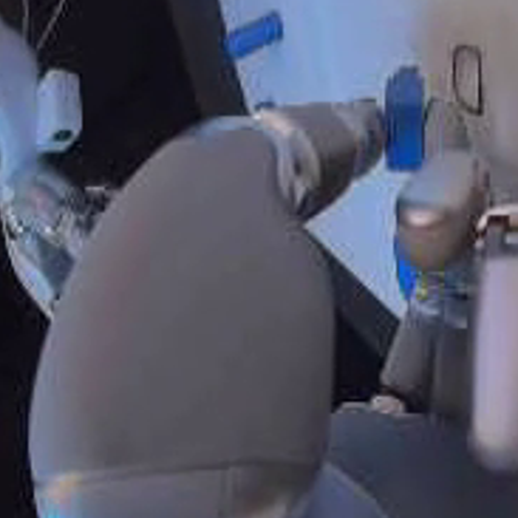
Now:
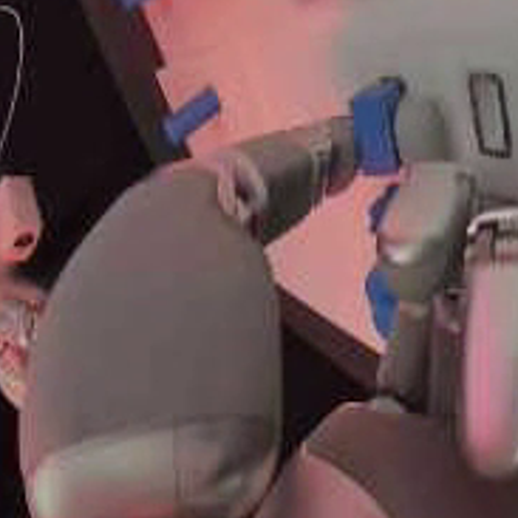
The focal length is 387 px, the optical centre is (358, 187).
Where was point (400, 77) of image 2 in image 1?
[478, 49]
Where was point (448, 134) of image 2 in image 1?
[513, 114]
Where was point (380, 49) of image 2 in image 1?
[463, 19]
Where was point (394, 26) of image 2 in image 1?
[482, 1]
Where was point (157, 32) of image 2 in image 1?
out of view
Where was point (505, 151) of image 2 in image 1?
out of view
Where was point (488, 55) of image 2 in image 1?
out of view
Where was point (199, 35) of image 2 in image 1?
out of view
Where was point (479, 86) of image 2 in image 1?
out of view
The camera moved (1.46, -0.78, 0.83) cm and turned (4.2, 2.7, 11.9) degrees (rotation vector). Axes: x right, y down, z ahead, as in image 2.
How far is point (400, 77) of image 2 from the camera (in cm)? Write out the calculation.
Same point in image 1: (478, 49)
Lens distortion: too large to triangulate
Depth by eye ≈ 13.2 cm
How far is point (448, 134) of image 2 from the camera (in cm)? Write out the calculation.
Same point in image 1: (513, 114)
Lens distortion: too large to triangulate
Depth by eye ≈ 12.8 cm
